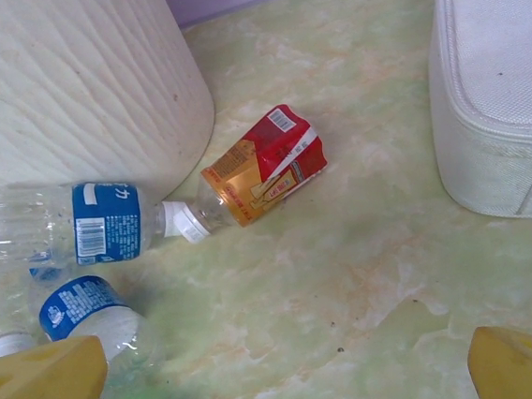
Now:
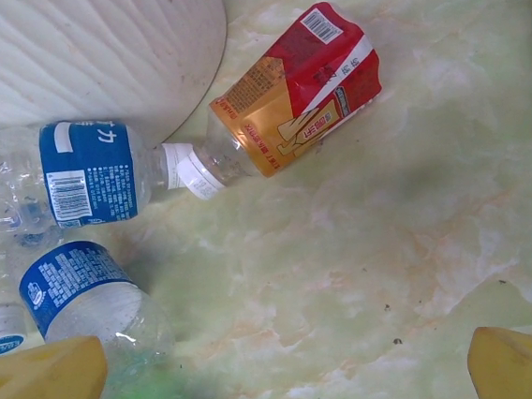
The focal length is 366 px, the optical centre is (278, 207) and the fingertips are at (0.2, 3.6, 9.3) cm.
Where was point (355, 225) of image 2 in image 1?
[309, 263]
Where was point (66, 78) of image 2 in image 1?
[97, 151]
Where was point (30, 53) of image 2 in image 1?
[76, 134]
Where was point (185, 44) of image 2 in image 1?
[183, 129]
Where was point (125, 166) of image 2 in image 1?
[135, 216]
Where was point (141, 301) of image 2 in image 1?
[141, 320]
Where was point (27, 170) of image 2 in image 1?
[62, 217]
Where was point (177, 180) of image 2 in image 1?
[172, 229]
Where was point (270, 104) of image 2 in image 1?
[244, 172]
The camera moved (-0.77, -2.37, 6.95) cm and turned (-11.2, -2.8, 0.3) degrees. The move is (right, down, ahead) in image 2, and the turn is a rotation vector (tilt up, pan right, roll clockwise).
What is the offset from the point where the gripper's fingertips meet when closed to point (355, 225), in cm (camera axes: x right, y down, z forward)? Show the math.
Same point in image 1: (309, 263)
Lens distortion: small
Without the rotation = (309, 263) rotated by (11.2, 2.8, -0.3) degrees = (327, 191)
Parallax in y = 191 − 225 = -34 px
Pixels from centre = 191 − 207 = -16 px
Depth = (focal length × move down − pixels from centre × move ahead) / parallax = (366 × (-2.37) − (-16) × 6.95) / (-34) = (-867.42 − (-111.2)) / (-34) = -756.22 / (-34) = 22.2 cm
Right of the camera = (x − centre x) × depth / focal length = (355 − 278) × 22.2 / 366 = 4.7 cm
Down from the camera = (y − centre y) × depth / focal length = (225 − 207) × 22.2 / 366 = 1.1 cm
Offset = (right, down, depth) − fingertips = (4.7, 1.1, 22.2) − (0.2, 3.6, 9.3) = (4.5, -2.5, 12.9) cm
Between the fingers? no
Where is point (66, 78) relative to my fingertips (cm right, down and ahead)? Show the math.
Same point in image 1: (97, 151)
Lens distortion: small
Without the rotation = (97, 151) rotated by (11.2, 2.8, -0.3) degrees = (110, 78)
Parallax in x = 110 − 66 = 44 px
Pixels from centre = 110 − 278 = -168 px
Depth = (focal length × move right − pixels from centre × move ahead) / parallax = (366 × (-0.77) − (-168) × 6.95) / 44 = (-281.82 − (-1167.6)) / 44 = 885.78 / 44 = 20.1 cm
Right of the camera ≈ -11.8 cm
Down from the camera ≈ -7.2 cm
Offset = (right, down, depth) − fingertips = (-11.8, -7.2, 20.1) − (0.2, 3.6, 9.3) = (-12.0, -10.8, 10.8) cm
Between the fingers? no
